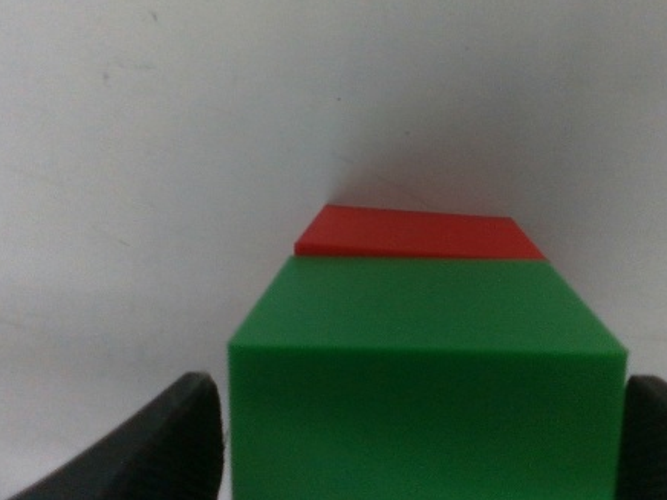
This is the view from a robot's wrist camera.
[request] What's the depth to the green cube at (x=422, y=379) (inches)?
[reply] Roughly 4.0 inches
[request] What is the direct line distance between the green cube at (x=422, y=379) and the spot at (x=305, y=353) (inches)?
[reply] Roughly 0.7 inches
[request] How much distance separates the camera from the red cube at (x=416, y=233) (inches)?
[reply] Roughly 6.4 inches
